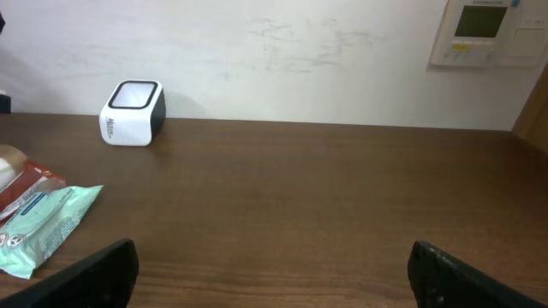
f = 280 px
hand lateral shift for the small pale green plastic packet:
Left: 0.232 m
the small pale green plastic packet depth along approach from the fingertips:
0.142 m
